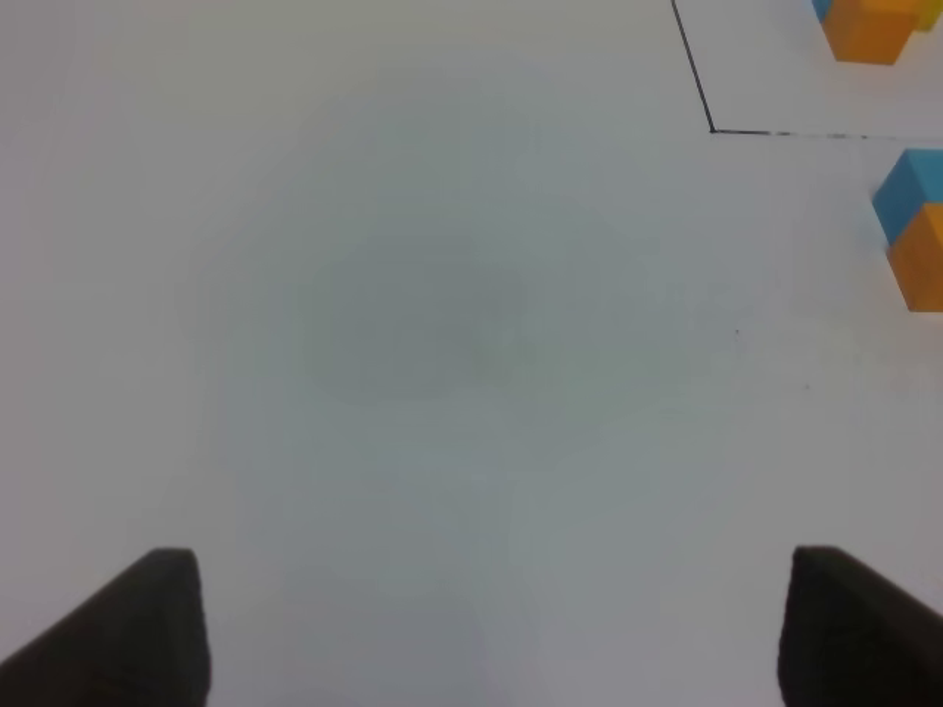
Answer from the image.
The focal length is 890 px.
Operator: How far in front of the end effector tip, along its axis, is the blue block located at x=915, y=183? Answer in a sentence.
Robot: The blue block located at x=915, y=183 lies ahead of the gripper tips, along the gripper axis, by 36.8 cm.
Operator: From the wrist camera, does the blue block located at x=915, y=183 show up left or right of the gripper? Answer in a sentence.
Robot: To line up with the blue block located at x=915, y=183, the gripper must shift right.
